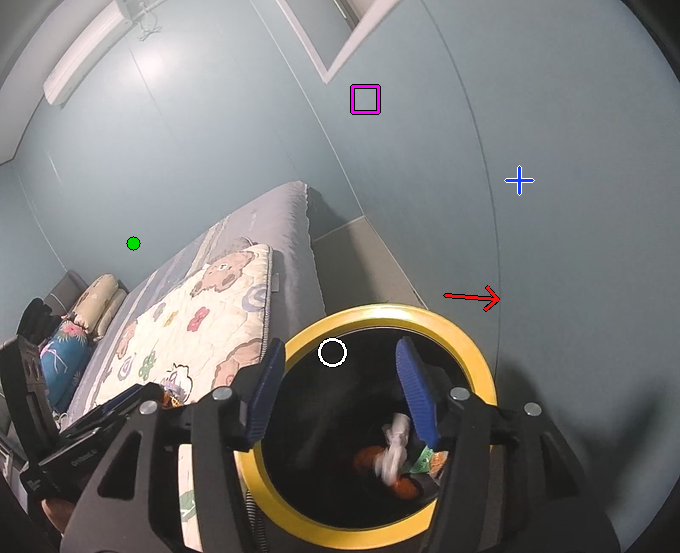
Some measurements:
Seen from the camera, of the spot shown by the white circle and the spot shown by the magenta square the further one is the spot shown by the magenta square.
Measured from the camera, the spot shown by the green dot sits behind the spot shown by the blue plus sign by 140.5 centimeters.
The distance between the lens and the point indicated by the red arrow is 32.0 centimeters.
